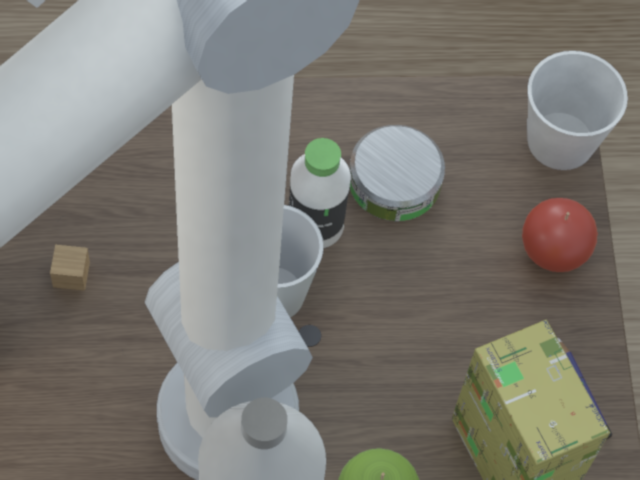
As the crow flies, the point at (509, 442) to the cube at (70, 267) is 0.4 metres.
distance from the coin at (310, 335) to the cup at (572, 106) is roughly 0.3 metres
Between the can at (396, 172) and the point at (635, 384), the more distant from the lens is the point at (635, 384).
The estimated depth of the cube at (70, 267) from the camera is 1.4 metres.
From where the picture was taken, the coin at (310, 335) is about 1.4 metres away.
